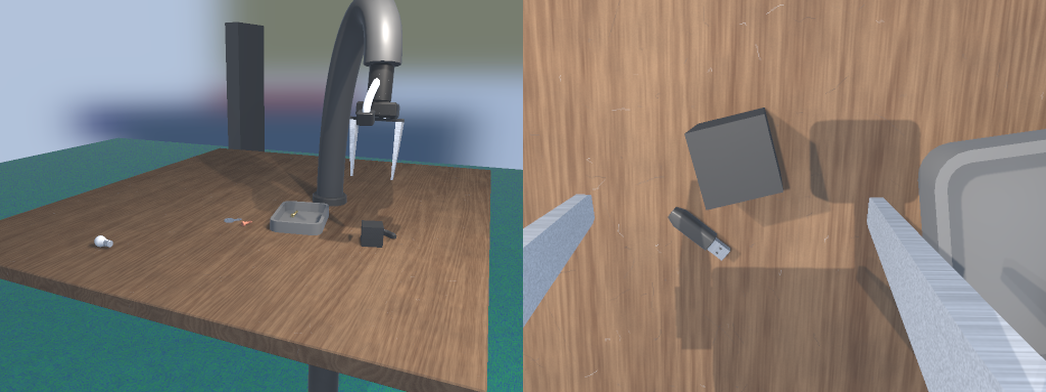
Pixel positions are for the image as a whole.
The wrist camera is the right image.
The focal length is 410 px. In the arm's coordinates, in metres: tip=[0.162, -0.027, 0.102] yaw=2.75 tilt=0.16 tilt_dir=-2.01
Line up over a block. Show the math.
Block: at (735, 159)
Where the gripper would land: (746, 145)
Gap right in the image ≈ -0.005 m
Gap up in the image ≈ -0.008 m
Image right, in the arm's axes = (cos(yaw), sin(yaw)) = (cos(2.75), sin(2.75)) = (-0.924, 0.382)
Image up, in the arm's axes = (-sin(yaw), cos(yaw)) = (-0.382, -0.924)
Move = gap right * image right + gap up * image up = -0.005 * (-0.924, 0.382) + (-0.008) * (-0.382, -0.924) = (0.008, 0.005) m
Target = tip + move = (0.162, -0.027) + (0.008, 0.005) = (0.170, -0.022) m
Length of the move = sqrt(0.008^2 + 0.005^2) = 0.009 m
Lined up before the move (within 0.02 m)? 0.009 < 0.02, so yes
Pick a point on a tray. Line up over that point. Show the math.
Tray: at (1037, 236)
Where the gripper would land: (746, 145)
Gap right in the image ≈ 0.180 m
Gap up in the image ≈ -0.064 m
Image right, in the arm's axes = (cos(yaw), sin(yaw)) = (cos(2.75), sin(2.75)) = (-0.924, 0.382)
Image up, in the arm's axes = (-sin(yaw), cos(yaw)) = (-0.382, -0.924)
Move = gap right * image right + gap up * image up = 0.180 * (-0.924, 0.382) + (-0.064) * (-0.382, -0.924) = (-0.142, 0.128) m
Target = tip + move = (0.162, -0.027) + (-0.142, 0.128) = (0.020, 0.101) m
Length of the move = sqrt((-0.142)^2 + 0.128^2) = 0.191 m
Lined up before the move (within 0.02 m)? 0.191 >= 0.02, so no
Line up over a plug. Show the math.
Plug: at (698, 232)
Where the gripper would land: (746, 145)
Gap right in the image ≈ -0.031 m
Gap up in the image ≈ -0.059 m
Image right, in the arm's axes = (cos(yaw), sin(yaw)) = (cos(2.75), sin(2.75)) = (-0.924, 0.382)
Image up, in the arm's axes = (-sin(yaw), cos(yaw)) = (-0.382, -0.924)
Move = gap right * image right + gap up * image up = -0.031 * (-0.924, 0.382) + (-0.059) * (-0.382, -0.924) = (0.051, 0.043) m
Target = tip + move = (0.162, -0.027) + (0.051, 0.043) = (0.213, 0.016) m
Length of the move = sqrt(0.051^2 + 0.043^2) = 0.067 m
Lined up before the move (within 0.02 m)? 0.067 >= 0.02, so no
